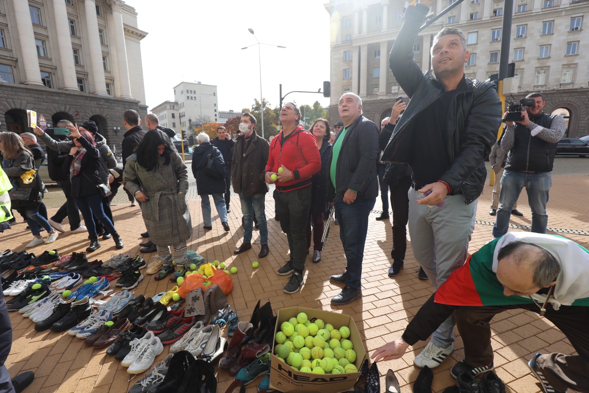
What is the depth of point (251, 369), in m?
2.188
